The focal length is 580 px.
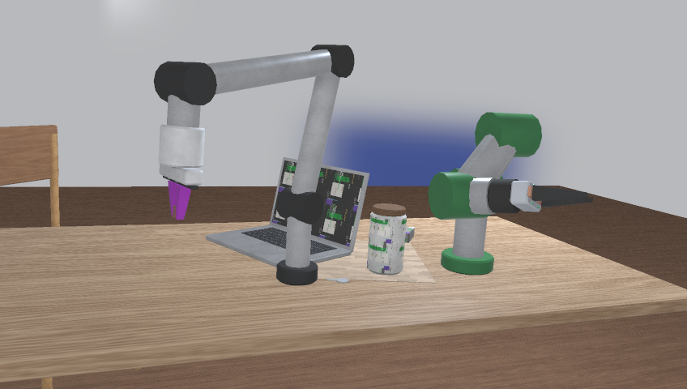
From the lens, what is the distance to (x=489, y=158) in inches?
47.63

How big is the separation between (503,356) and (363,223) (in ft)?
3.21

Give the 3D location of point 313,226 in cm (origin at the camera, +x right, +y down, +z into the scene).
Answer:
(-8.3, 8.7, 157.5)

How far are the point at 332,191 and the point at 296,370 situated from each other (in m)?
0.91

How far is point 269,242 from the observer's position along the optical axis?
150.0cm

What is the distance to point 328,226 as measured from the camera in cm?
153.6

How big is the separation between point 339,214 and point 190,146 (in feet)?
2.11

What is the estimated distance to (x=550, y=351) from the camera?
2.45m

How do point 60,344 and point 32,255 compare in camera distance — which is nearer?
point 60,344

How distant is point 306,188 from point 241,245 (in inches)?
13.39

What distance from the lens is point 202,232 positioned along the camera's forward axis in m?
1.62

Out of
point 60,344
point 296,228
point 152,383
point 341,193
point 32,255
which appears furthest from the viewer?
point 152,383

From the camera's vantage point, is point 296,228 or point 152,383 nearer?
point 296,228

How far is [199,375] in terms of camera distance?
207.6 cm

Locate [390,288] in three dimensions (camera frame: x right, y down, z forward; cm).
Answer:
(10.2, 20.3, 124.6)

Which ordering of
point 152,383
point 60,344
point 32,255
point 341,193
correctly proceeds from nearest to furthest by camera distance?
point 60,344 → point 32,255 → point 341,193 → point 152,383

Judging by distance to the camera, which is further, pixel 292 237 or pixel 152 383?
pixel 152 383

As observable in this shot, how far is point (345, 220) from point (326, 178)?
13.9 cm

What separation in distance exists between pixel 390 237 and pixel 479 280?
9.09 inches

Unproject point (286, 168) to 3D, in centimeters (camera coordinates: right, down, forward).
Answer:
(-16.6, -7.4, 167.7)

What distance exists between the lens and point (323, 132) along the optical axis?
122.5 cm

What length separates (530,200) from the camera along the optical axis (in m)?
1.10

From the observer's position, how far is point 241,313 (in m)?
1.07
